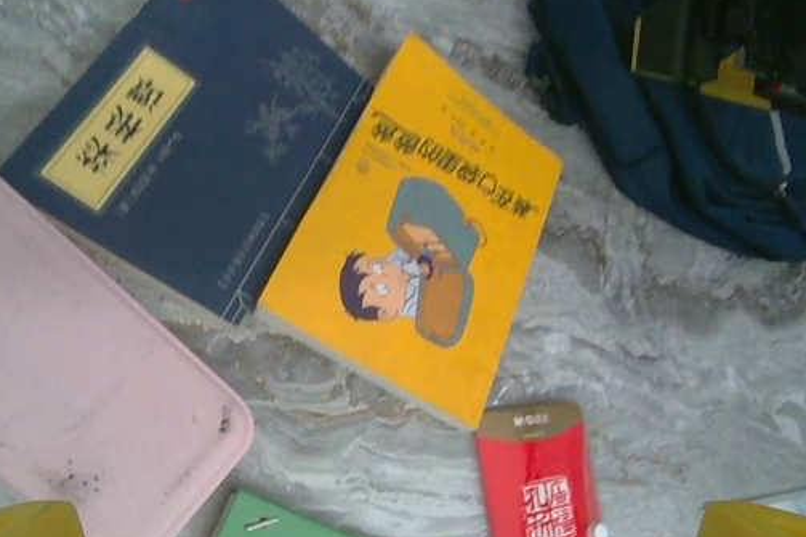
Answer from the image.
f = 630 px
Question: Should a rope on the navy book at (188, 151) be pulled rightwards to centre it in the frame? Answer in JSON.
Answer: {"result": "yes"}

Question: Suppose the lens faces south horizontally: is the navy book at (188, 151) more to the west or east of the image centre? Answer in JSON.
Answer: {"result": "east"}

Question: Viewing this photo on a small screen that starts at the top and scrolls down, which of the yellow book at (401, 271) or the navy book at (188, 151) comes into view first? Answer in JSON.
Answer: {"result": "the navy book"}

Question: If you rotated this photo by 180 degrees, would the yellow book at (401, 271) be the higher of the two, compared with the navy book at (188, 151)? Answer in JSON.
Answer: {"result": "yes"}

